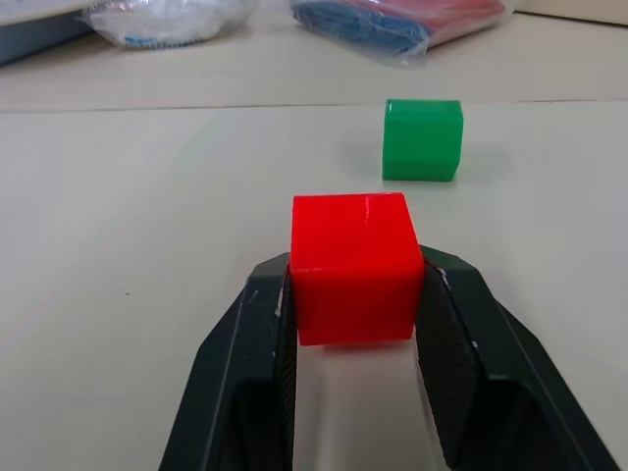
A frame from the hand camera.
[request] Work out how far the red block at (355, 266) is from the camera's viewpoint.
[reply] The depth is 0.08 metres.
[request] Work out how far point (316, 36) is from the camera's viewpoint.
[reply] The depth is 0.35 metres.
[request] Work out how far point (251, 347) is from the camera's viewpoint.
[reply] The depth is 0.06 metres.
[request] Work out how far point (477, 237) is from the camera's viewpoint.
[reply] The depth is 0.13 metres.
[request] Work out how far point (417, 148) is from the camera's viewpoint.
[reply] The depth is 0.15 metres.
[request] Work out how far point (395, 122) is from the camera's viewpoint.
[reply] The depth is 0.15 metres.
